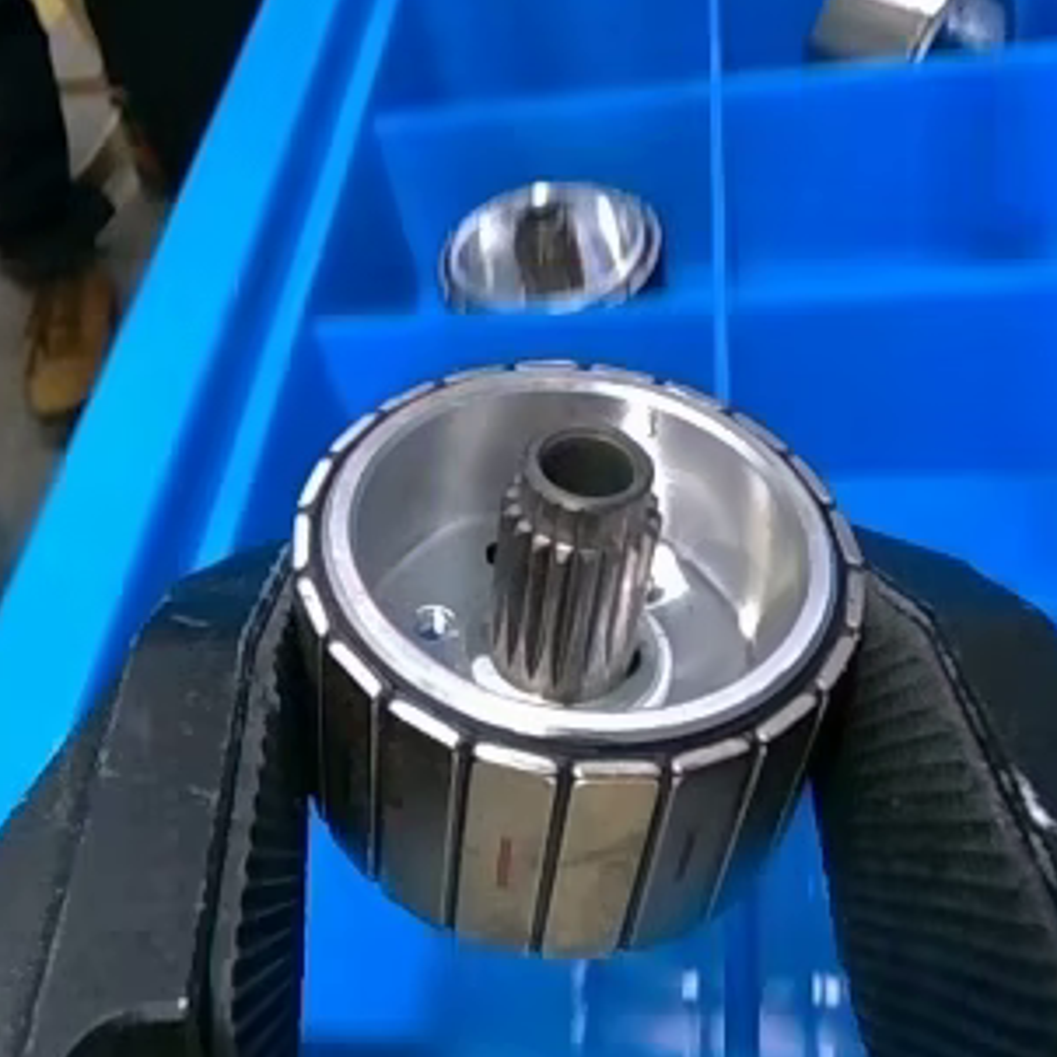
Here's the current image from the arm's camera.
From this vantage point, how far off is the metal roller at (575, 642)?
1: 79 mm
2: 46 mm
1: 79 mm
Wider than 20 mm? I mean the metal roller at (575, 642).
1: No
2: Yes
2: Yes
